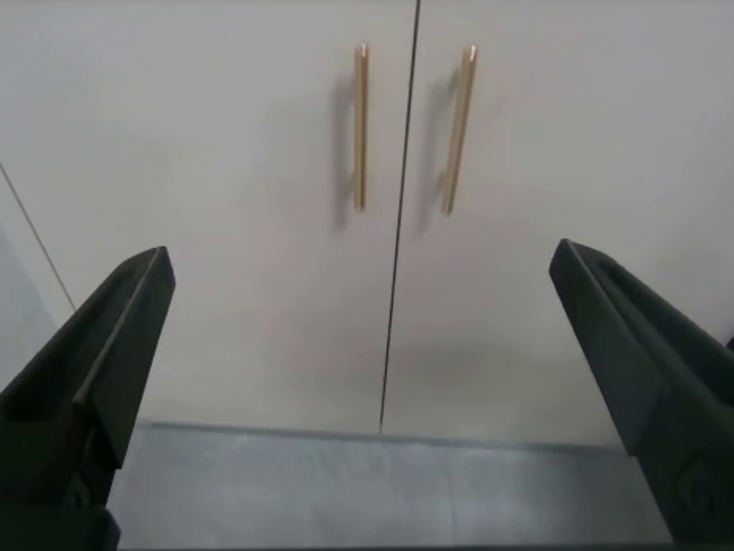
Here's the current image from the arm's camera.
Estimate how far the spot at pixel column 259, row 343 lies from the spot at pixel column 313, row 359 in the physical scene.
The 3D distance between the spot at pixel column 313, row 359 and the spot at pixel column 259, row 343 comes to 7.2 centimeters.

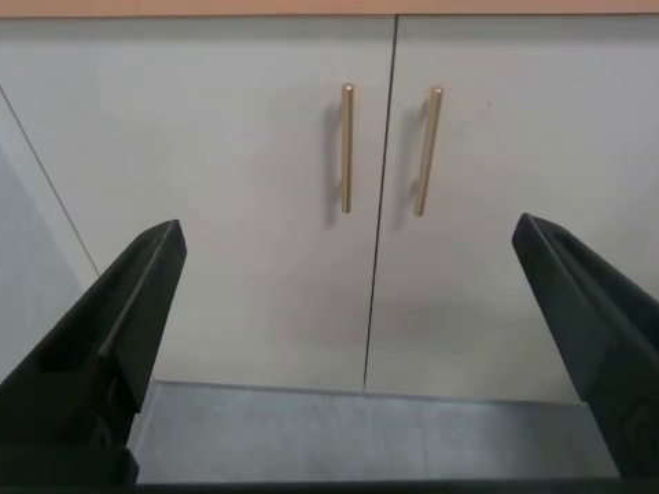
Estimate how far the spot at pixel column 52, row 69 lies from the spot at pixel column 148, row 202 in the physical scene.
The 3D distance between the spot at pixel column 148, row 202 and the spot at pixel column 52, row 69 comes to 16.1 centimeters.

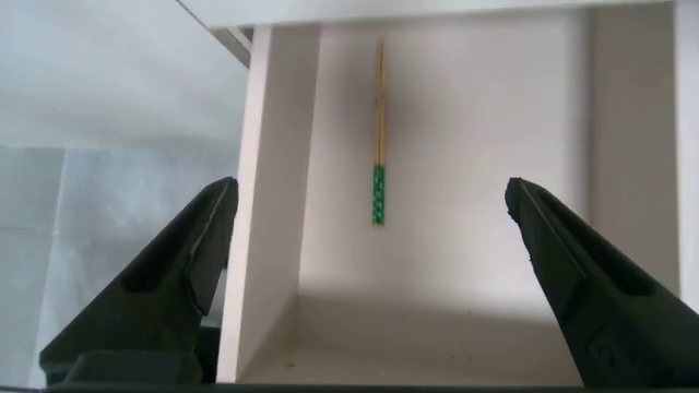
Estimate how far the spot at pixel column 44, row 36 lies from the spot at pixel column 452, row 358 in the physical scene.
The 3D distance between the spot at pixel column 452, row 358 and the spot at pixel column 44, row 36 comes to 48.0 centimeters.

